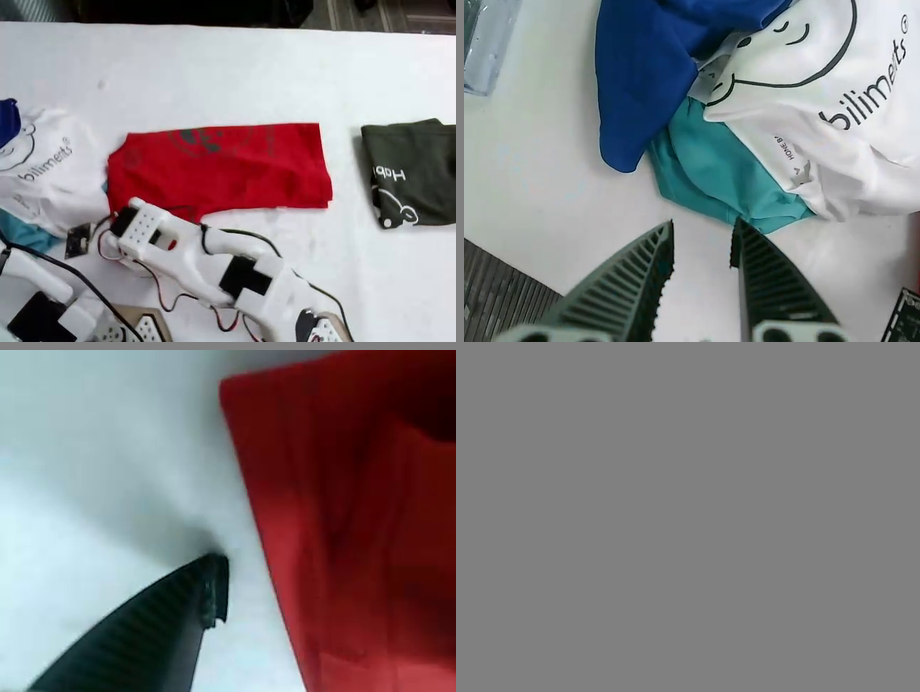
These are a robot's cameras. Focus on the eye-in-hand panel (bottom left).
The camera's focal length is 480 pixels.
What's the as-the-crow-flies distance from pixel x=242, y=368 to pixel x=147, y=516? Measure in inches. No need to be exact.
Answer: 2 inches
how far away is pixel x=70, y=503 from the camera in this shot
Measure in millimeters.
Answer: 127 millimeters
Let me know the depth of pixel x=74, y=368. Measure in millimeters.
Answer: 106 millimeters
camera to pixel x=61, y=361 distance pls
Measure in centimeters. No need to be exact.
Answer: 11 centimeters
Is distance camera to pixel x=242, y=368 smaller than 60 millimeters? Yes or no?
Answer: No
